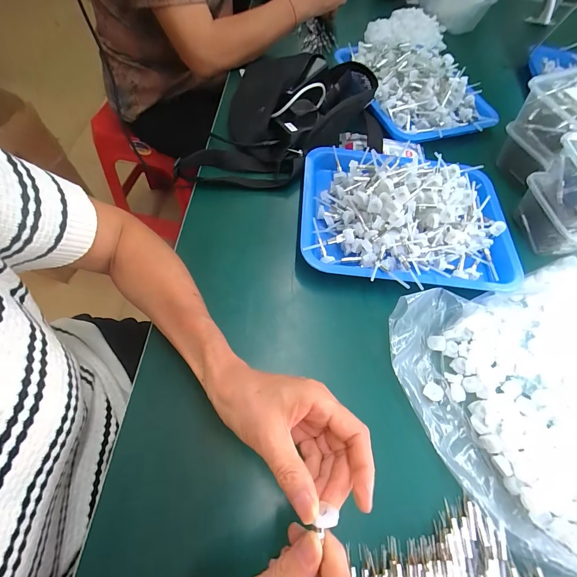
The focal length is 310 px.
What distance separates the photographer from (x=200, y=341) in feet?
0.865

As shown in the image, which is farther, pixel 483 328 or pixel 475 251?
pixel 475 251

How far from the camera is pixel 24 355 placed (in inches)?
8.90

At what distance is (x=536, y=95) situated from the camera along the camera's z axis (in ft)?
1.486

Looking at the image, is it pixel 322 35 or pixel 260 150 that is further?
pixel 322 35

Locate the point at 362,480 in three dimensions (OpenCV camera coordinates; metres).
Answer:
(0.049, 0.126, 0.206)

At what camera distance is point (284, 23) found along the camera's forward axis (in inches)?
24.74

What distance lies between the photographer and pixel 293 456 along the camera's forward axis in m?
0.212

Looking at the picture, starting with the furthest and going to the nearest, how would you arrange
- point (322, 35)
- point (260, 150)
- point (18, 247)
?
point (322, 35), point (260, 150), point (18, 247)

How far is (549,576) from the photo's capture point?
10.20 inches

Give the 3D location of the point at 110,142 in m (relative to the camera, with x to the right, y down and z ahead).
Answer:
(-0.487, -0.401, 0.861)

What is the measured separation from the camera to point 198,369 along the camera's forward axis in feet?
0.851

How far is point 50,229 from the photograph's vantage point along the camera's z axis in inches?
9.83

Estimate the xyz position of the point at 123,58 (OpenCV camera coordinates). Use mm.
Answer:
(-361, -502, 685)

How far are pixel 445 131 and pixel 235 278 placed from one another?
445mm

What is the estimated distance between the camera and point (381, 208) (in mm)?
388

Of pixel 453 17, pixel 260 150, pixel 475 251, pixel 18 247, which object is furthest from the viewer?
pixel 453 17

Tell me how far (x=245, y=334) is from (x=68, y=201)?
0.205m

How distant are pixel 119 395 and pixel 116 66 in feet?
2.393

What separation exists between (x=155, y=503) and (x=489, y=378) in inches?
14.23

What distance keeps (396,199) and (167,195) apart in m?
1.273

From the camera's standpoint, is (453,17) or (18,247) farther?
(453,17)

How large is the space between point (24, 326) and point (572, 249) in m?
0.628
